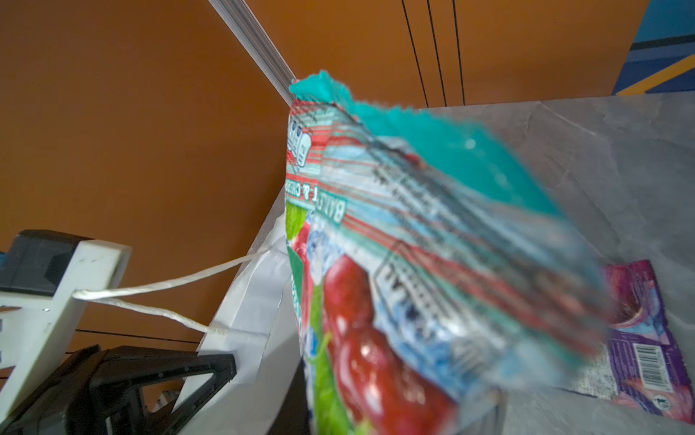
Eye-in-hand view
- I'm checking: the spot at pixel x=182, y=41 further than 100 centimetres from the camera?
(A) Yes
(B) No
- (B)
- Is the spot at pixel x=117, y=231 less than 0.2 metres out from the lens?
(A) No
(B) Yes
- (A)
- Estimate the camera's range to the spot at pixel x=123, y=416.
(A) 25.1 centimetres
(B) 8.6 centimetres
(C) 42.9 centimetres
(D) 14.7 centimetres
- (D)
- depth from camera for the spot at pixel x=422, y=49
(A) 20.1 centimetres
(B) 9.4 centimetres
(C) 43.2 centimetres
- (C)
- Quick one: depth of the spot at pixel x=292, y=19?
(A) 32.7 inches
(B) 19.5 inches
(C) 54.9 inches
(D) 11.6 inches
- (B)
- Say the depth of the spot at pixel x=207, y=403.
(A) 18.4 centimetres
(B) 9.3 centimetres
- (A)
